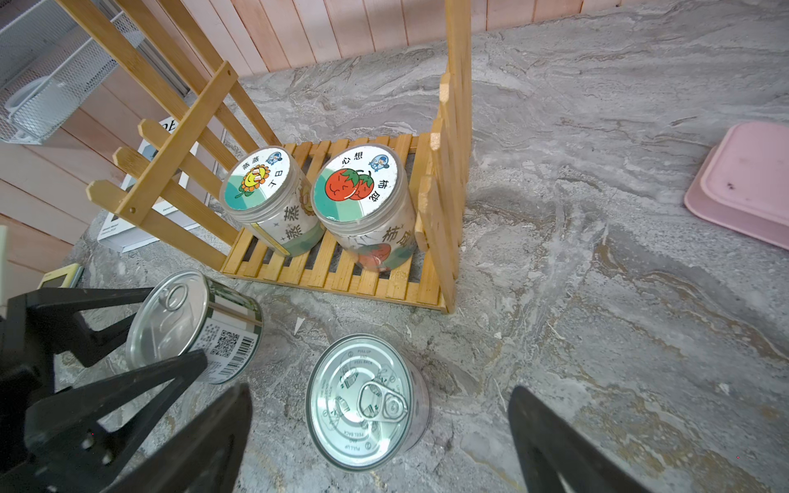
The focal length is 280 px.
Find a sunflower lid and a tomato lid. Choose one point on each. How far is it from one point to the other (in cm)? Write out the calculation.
Sunflower lid: at (256, 178), depth: about 27.5 cm
Tomato lid: at (357, 180), depth: about 23.3 cm
Offset in the image plane: about 10.5 cm
Depth offset = 27.5 - 23.3 = 4.2 cm
Distance = sqrt(offset in the image plane^2 + depth offset^2) = sqrt(10.5^2 + 4.2^2) = 11.3 cm
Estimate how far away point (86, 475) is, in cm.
15.6
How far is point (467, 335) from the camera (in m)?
0.26
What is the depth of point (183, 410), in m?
0.31
